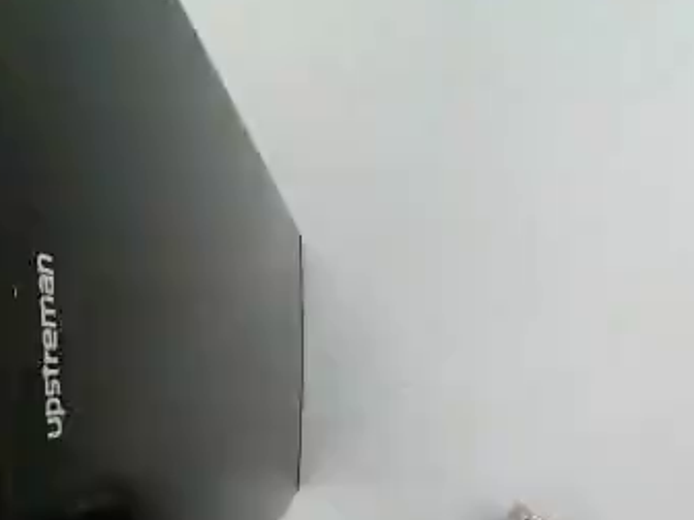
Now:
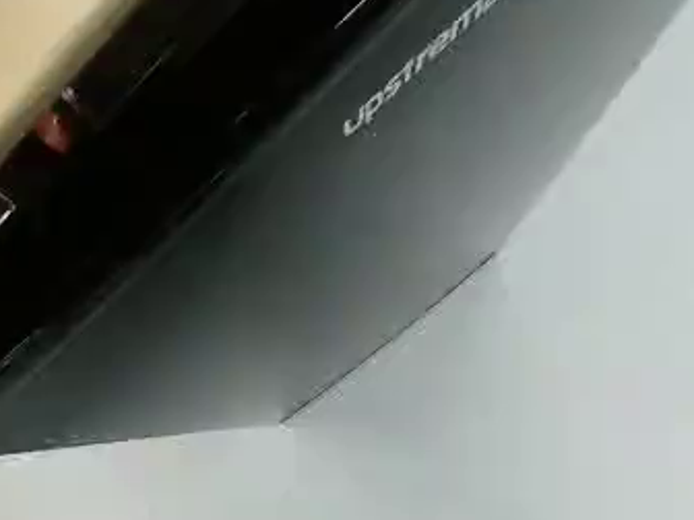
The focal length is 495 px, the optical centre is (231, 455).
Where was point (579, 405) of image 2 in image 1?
[427, 345]
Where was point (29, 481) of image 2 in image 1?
out of view
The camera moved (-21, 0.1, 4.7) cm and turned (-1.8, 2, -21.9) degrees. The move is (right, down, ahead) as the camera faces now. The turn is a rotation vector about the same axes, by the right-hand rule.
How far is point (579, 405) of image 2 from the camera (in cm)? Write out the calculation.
Match in image 1: (427, 345)
Lens distortion: small
Without the rotation = (427, 345) rotated by (1.8, -2, 21.9) degrees = (438, 408)
Parallax in x = 438 - 579 = -141 px
Pixels from centre = 438 - 231 = 207 px
Depth = (focal length · move right - pixels from centre · move ahead) / parallax = (495 · (-21) - 207 · 4.7) / (-141) = (-10395 - 972.9) / (-141) = -11367.9 / (-141) = 80.6 cm
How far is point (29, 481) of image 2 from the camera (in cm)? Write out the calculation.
Match in image 1: out of view, so can't triangulate
Depth by eye ≈ 109.0 cm
